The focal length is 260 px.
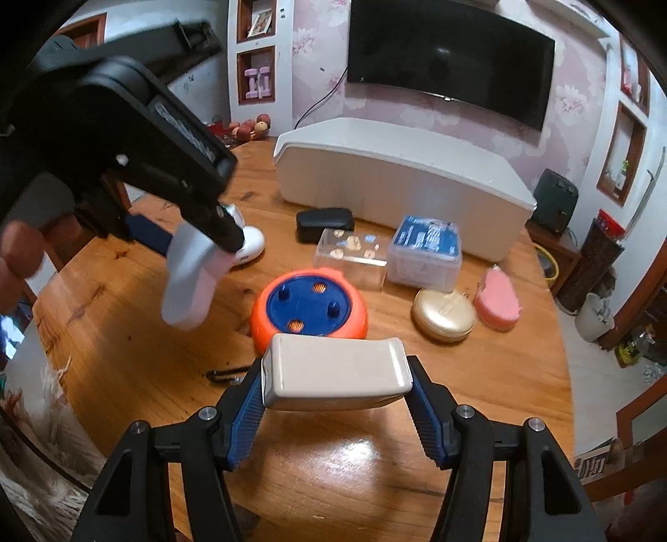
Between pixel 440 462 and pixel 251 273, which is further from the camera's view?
pixel 251 273

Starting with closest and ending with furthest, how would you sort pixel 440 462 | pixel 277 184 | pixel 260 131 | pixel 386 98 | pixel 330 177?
pixel 440 462 → pixel 330 177 → pixel 277 184 → pixel 386 98 → pixel 260 131

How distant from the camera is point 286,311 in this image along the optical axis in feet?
0.51

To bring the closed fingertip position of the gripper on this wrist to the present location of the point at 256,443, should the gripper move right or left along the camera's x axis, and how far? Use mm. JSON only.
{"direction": "left", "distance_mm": 49}

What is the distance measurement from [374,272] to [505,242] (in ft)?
0.50

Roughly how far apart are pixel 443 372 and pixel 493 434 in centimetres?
10.9

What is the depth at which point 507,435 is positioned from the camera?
0.06m

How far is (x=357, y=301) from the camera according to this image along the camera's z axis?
16.2 cm

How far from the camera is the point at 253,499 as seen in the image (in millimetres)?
104

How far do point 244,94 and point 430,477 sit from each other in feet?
6.07

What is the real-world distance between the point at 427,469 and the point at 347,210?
240mm

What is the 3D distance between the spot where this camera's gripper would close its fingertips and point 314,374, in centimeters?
4.0

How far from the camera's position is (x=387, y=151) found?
41.5cm

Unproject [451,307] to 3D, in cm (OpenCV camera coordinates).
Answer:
(8.6, 1.0, 18.3)

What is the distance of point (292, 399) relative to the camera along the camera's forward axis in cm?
8.6

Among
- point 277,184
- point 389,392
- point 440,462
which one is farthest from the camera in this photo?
point 277,184

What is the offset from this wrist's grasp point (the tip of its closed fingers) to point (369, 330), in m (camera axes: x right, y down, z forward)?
(0.022, -0.010, 0.059)

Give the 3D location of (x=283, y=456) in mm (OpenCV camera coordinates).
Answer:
(-31, 92, 124)

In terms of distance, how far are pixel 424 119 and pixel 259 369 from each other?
4.787ft

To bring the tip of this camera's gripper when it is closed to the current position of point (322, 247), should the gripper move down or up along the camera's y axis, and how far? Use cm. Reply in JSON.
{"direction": "up", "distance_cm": 7.6}

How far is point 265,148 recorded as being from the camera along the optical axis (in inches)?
20.14

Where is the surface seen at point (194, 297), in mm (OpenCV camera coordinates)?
(-79, 1, 128)

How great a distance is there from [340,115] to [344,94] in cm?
13.8

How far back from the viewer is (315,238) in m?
0.25

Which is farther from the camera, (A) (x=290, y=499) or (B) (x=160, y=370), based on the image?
(B) (x=160, y=370)

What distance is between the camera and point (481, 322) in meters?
0.20

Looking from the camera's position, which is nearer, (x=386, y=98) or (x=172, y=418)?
(x=172, y=418)
